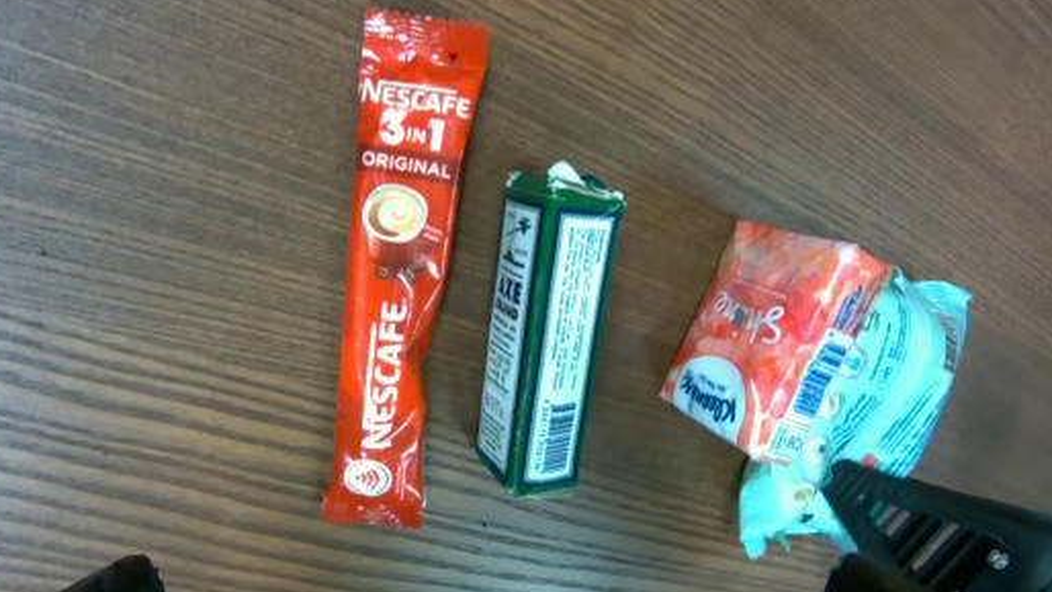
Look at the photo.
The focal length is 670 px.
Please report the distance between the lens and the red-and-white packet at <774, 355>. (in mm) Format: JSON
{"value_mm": 213}

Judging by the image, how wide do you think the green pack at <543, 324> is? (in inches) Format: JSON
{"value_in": 1.4}

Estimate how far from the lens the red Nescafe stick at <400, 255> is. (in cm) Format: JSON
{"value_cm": 19.2}

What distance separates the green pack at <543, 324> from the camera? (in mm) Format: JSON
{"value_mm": 191}

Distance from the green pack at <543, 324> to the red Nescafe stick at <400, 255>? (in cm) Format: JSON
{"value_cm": 4.6}

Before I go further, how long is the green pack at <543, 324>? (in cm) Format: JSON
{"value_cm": 10.1}

